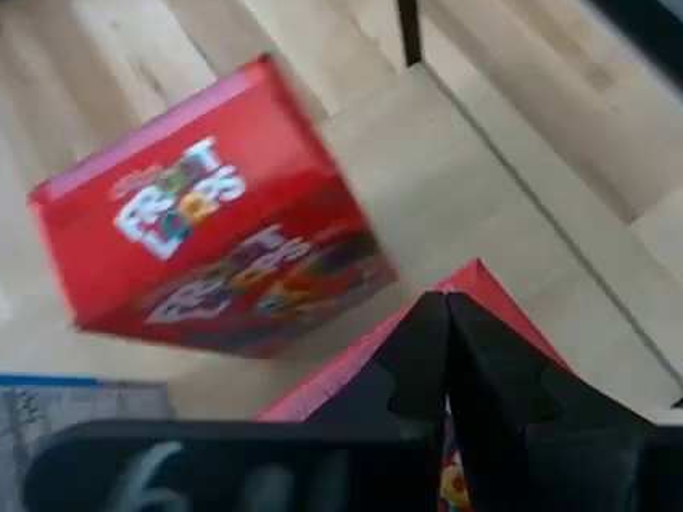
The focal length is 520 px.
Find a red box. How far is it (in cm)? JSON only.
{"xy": [215, 253], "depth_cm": 12.3}
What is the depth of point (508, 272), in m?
0.23
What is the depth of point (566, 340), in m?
0.22
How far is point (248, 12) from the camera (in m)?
0.35
